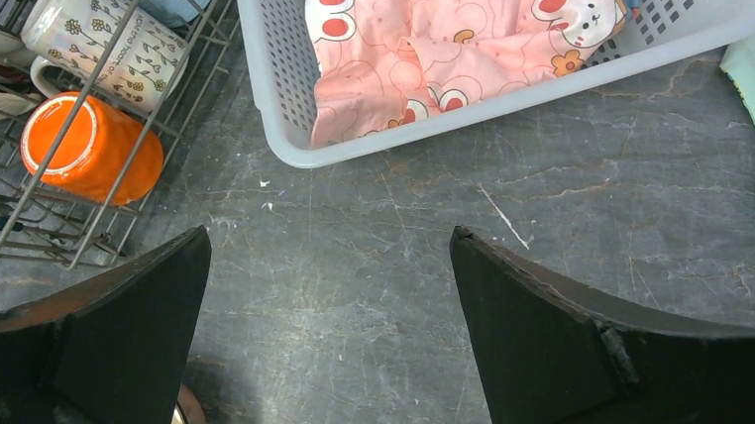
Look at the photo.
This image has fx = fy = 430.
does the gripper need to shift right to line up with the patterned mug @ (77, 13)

No

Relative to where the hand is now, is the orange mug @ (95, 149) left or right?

left

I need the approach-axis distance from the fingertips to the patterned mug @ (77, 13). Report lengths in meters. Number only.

0.252

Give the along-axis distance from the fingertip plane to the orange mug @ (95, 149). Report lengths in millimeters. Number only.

165

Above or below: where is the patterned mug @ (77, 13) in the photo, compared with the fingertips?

Above

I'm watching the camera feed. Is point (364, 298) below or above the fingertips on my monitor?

Below

